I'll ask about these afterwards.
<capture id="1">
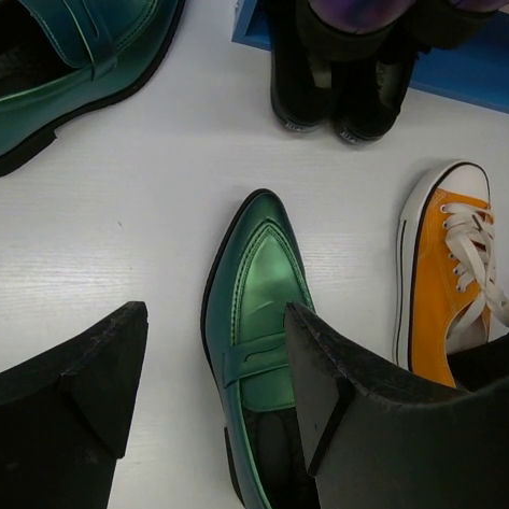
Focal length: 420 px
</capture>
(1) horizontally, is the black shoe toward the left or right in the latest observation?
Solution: right
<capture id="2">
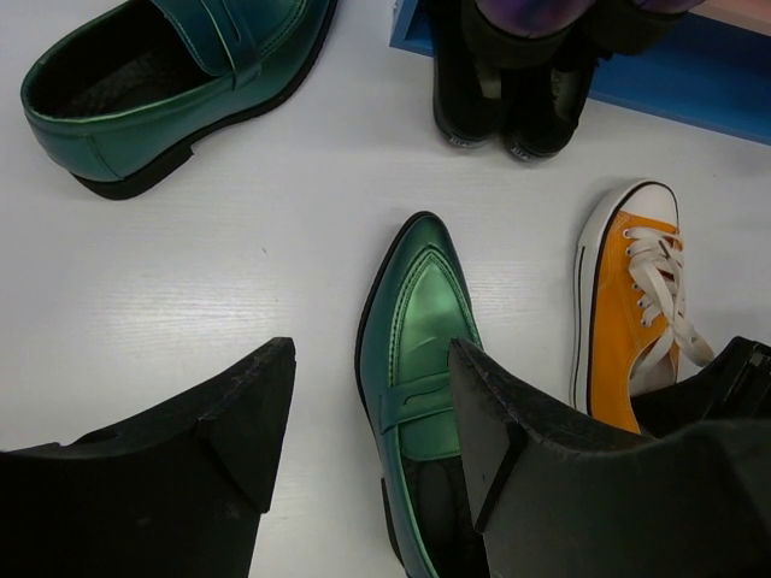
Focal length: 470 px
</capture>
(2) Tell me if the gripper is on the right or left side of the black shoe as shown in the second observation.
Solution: left
